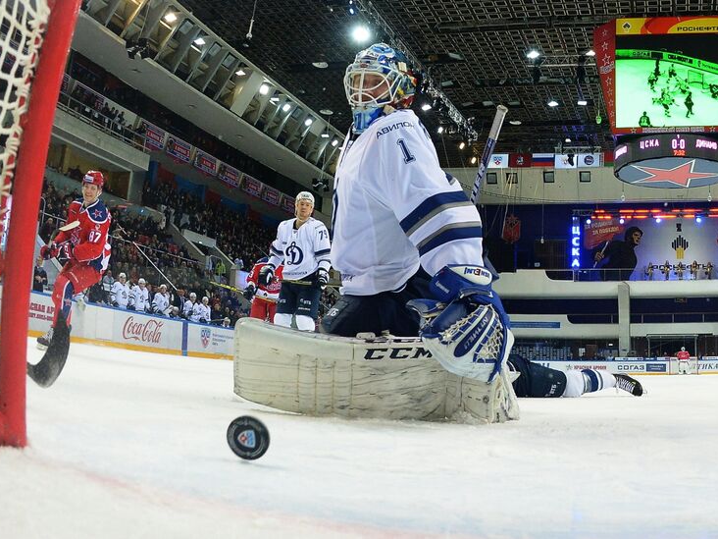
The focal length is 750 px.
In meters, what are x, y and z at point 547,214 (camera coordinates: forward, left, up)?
(25.81, -6.49, 1.89)

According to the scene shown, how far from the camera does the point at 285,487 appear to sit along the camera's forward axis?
3.32ft

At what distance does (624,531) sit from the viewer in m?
0.85

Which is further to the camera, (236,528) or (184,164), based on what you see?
(184,164)

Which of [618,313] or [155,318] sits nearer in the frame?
[155,318]

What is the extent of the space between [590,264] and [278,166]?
1097 centimetres

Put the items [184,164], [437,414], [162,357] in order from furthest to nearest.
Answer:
[184,164], [162,357], [437,414]

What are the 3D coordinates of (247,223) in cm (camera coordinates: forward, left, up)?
(2209, 327, 135)

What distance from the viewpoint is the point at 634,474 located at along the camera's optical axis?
4.27 feet

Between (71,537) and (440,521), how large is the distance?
410mm

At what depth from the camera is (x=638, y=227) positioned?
25204mm

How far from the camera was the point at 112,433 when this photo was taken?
1.33 metres

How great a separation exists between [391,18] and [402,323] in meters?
12.8

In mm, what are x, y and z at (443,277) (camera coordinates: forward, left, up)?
(1909, -216, -20)

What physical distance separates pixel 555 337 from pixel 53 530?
2527cm

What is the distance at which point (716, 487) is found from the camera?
117 cm

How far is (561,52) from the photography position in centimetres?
1557

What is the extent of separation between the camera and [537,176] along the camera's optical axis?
24731 millimetres

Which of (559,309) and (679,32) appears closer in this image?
(679,32)

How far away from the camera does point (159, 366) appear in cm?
553

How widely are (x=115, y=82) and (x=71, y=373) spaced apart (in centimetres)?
1449

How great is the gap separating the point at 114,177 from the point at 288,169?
20.1ft

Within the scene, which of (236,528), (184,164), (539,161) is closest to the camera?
(236,528)
